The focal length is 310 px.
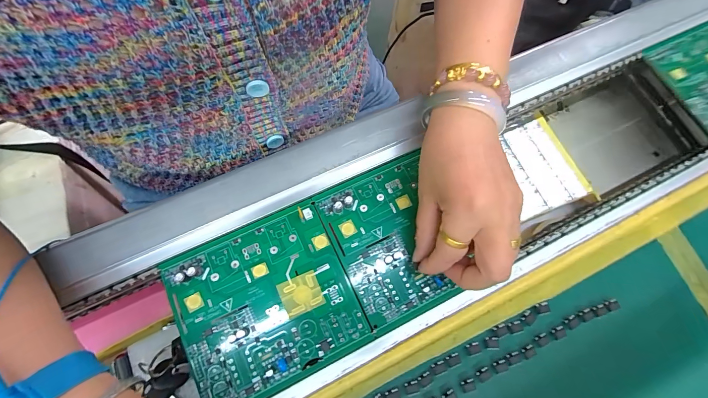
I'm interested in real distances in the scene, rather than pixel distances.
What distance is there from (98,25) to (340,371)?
254 mm

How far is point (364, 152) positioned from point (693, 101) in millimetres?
347

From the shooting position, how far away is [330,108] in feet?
0.994

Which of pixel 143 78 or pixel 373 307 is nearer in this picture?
pixel 143 78

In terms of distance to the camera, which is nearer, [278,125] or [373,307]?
[373,307]

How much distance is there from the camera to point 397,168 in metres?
0.278

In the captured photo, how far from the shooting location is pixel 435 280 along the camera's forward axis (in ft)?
0.822

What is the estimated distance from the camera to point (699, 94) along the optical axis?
1.039ft

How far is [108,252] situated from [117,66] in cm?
14.4

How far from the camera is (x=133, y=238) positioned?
0.792ft

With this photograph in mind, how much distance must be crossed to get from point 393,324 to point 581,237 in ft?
0.584

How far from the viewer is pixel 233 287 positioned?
245mm

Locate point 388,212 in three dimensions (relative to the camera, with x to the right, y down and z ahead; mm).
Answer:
(30, 12, 267)

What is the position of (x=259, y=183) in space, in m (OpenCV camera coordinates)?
(-0.079, -0.013, 0.260)

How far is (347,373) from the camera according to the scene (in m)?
0.225

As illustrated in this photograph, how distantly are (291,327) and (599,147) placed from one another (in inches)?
18.50

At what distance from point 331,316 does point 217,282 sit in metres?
0.094

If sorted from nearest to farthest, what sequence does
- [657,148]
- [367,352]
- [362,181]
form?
[367,352]
[362,181]
[657,148]

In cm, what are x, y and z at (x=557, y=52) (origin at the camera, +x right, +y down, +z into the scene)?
(20.2, -14.6, 30.7)

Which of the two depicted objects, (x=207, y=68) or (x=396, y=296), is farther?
(x=396, y=296)

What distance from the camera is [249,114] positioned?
25.7 centimetres

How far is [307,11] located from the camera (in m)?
0.200

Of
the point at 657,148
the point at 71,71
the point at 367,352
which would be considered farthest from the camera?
the point at 657,148
